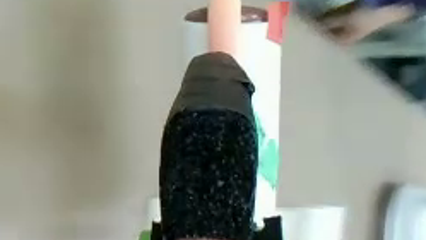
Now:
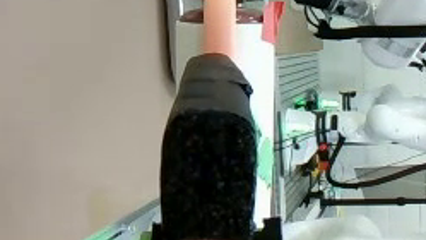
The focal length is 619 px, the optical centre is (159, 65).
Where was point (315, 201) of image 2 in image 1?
out of view
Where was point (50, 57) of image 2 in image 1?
out of view
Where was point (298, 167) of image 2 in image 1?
out of view
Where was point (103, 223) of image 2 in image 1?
out of view
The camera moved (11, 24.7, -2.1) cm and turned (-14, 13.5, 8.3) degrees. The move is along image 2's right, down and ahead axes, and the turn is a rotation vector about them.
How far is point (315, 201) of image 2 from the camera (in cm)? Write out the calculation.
Match in image 1: out of view, so can't triangulate
Depth by eye ≈ 258.1 cm
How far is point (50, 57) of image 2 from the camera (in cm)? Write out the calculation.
Match in image 1: out of view, so can't triangulate
Depth by eye ≈ 56.2 cm
